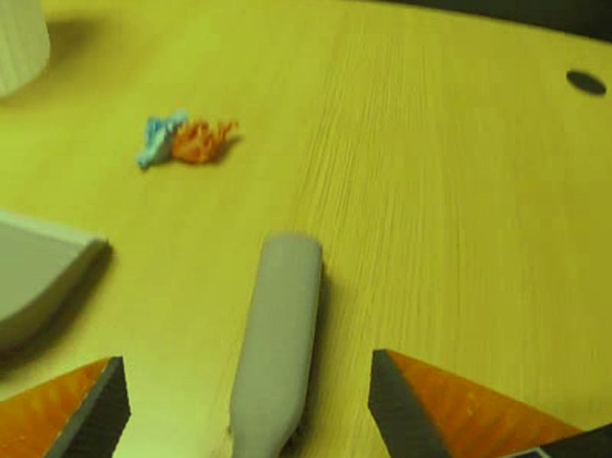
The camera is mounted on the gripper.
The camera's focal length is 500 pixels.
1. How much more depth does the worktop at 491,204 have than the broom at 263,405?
6.4 in
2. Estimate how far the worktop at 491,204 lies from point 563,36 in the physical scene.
17.7 in
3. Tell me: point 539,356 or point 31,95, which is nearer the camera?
Point 539,356
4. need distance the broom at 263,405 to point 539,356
7.3 in
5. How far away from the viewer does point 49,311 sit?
11.1 in
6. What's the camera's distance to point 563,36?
24.2 in
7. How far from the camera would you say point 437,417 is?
4.7 in
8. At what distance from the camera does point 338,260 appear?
13.3 in
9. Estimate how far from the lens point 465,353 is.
11.5 in
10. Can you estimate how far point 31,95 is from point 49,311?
12.4 in
